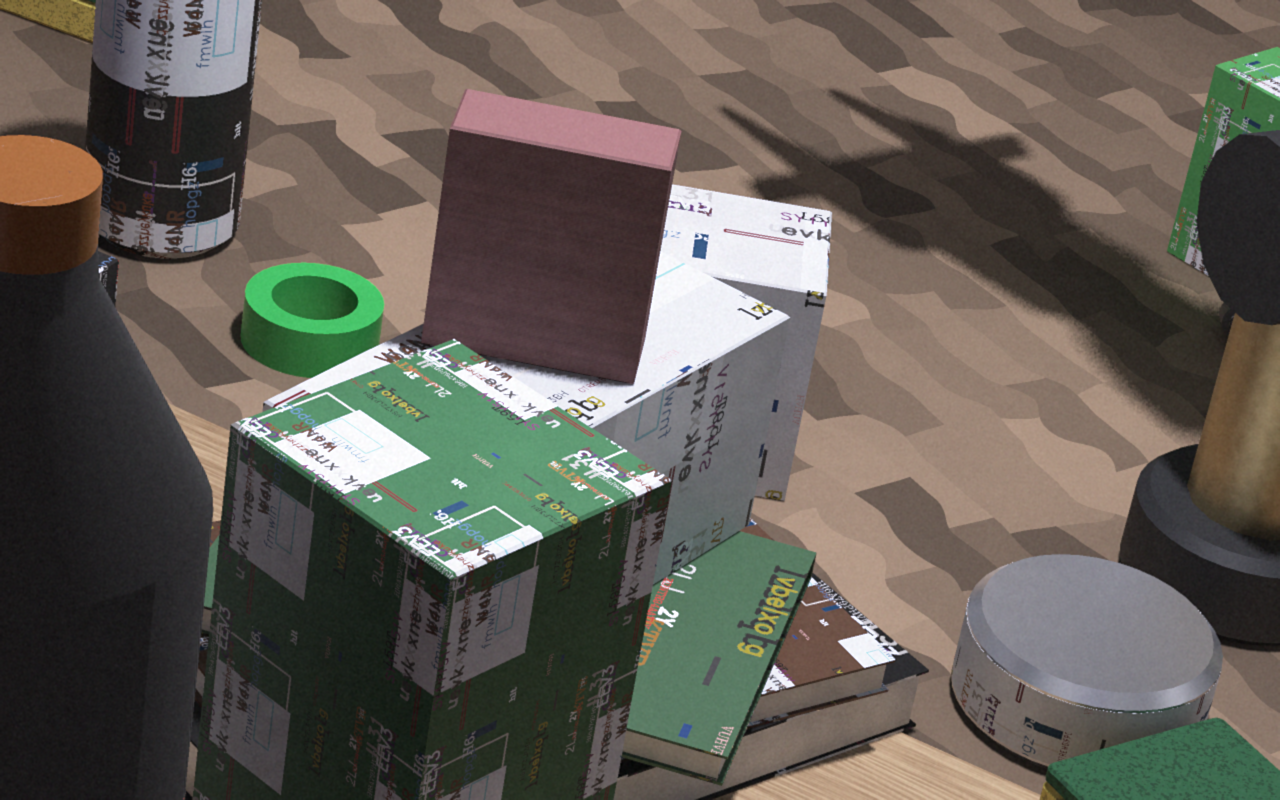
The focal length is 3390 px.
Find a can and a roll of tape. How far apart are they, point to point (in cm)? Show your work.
Can: at (1081, 657), depth ≈ 109.0 cm
Roll of tape: at (309, 317), depth ≈ 126.6 cm
Gap in the image plane ≈ 28.8 cm
Depth gap = 126.6 - 109.0 = 17.6 cm
Straight-line distance = √(gap in the image plane² + depth gap²) = √(28.8² + 17.6²) = 33.8 cm
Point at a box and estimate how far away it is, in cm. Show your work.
Position in the image: (549, 235)
Edge pixels: (523, 362), (571, 109)
Size in the image = √((571 - 523)² + (362 - 109)²) = 258 px
Real size ≈ 7.7 cm
Distance = focal length × real size / size in the image = 3390 × 7.7 / 258 = 101.2 cm
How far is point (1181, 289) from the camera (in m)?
1.391
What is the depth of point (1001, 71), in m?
1.546
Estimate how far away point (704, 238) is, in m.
1.185
